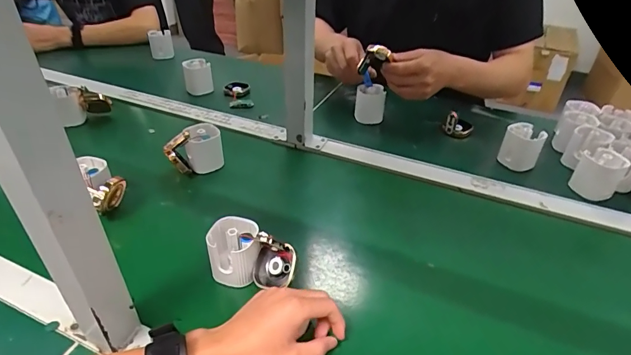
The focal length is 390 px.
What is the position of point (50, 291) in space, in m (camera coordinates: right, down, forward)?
(-0.306, 0.131, 0.455)

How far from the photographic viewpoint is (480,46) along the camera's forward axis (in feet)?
3.085

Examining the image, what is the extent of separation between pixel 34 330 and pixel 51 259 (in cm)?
15.0

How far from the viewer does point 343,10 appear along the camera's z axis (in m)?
0.968

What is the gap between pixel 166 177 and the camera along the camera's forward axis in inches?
26.63

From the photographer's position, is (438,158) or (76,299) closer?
(76,299)

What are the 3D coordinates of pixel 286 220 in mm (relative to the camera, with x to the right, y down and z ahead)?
(-45, 67, 609)

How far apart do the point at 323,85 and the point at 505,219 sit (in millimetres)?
534

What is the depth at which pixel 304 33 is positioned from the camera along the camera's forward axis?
60.8 centimetres

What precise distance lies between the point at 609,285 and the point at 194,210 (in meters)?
0.598

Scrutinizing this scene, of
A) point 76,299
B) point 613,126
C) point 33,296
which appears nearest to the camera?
point 76,299

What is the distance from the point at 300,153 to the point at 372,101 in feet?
0.606

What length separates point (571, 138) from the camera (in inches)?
27.27

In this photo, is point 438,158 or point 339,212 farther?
point 438,158

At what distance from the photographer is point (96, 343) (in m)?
0.418

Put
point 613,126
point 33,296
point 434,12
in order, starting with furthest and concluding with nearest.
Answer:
point 434,12 > point 613,126 > point 33,296

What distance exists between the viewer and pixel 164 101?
886 millimetres

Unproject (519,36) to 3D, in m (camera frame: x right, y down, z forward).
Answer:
(0.483, -0.333, 0.934)

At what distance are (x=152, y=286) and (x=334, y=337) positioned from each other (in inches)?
10.04

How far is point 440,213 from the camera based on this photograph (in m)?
0.610

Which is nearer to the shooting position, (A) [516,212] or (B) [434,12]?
(A) [516,212]

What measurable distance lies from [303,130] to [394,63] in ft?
0.649

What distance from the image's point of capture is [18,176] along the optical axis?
0.886 feet
